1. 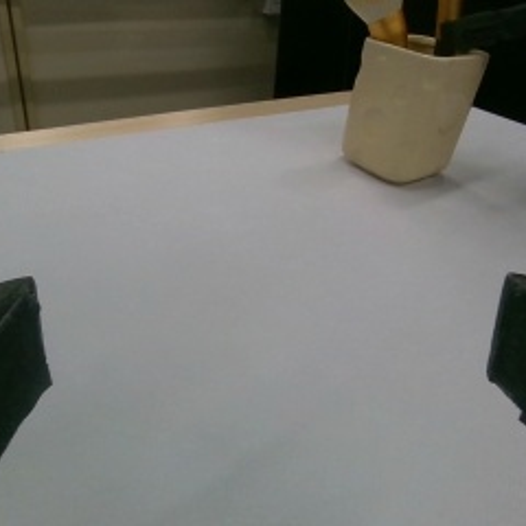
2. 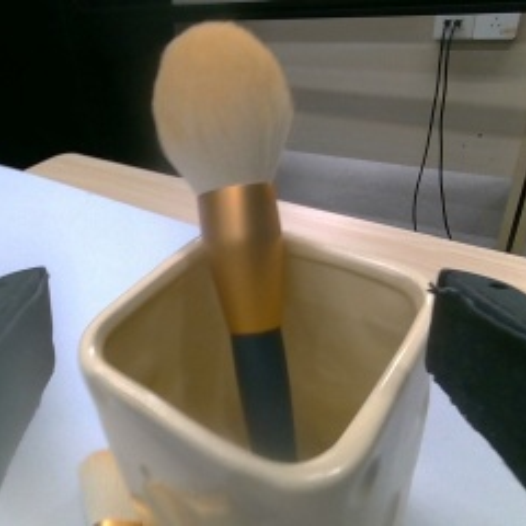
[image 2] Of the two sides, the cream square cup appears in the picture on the left.
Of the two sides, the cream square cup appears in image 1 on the right.
